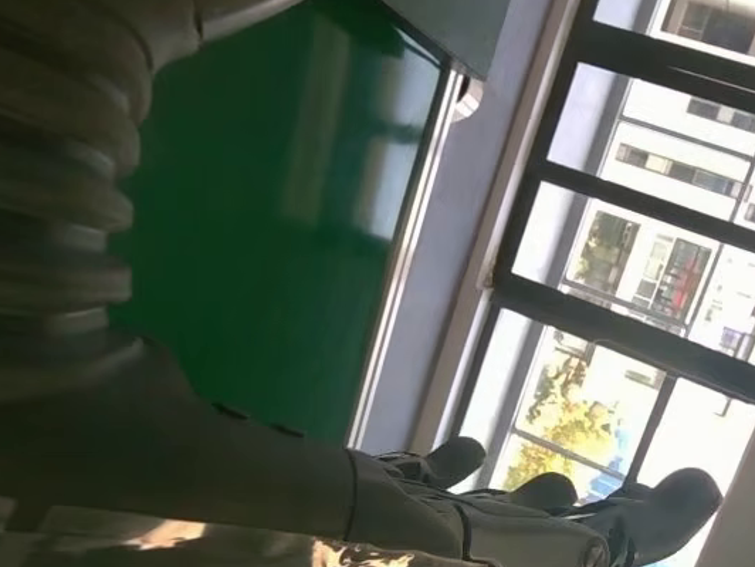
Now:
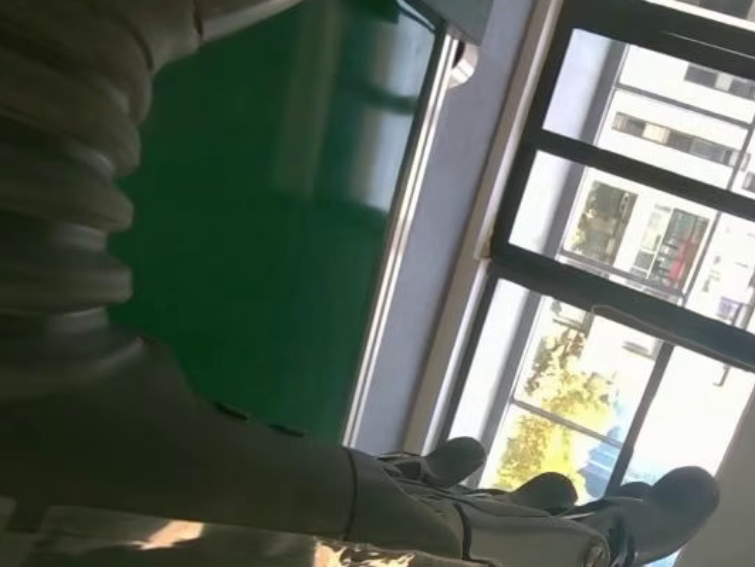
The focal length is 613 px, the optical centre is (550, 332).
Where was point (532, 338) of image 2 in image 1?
[534, 367]
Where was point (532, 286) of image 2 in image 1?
[534, 315]
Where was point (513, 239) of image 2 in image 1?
[515, 268]
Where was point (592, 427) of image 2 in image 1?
[593, 457]
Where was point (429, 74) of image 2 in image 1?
[434, 108]
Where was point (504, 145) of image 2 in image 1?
[508, 176]
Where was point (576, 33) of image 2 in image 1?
[581, 67]
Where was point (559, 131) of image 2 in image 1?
[563, 162]
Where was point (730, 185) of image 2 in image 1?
[732, 216]
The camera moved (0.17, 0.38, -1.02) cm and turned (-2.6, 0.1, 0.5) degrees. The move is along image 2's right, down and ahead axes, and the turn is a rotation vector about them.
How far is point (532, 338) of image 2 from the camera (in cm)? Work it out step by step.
Match in image 1: (534, 367)
Lens distortion: small
Corrected for the turn = (534, 367) rotated by (2.6, -0.1, -0.5) degrees = (533, 339)
Disparity in x = 533 − 532 = 1 px, too small to triangulate
Depth ≈ 268.5 cm
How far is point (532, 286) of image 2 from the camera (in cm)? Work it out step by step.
Match in image 1: (534, 315)
Lens distortion: small
Corrected for the turn = (534, 315) rotated by (2.6, -0.1, -0.5) degrees = (533, 287)
Disparity in x = 533 − 532 = 1 px, too small to triangulate
Depth ≈ 245.2 cm
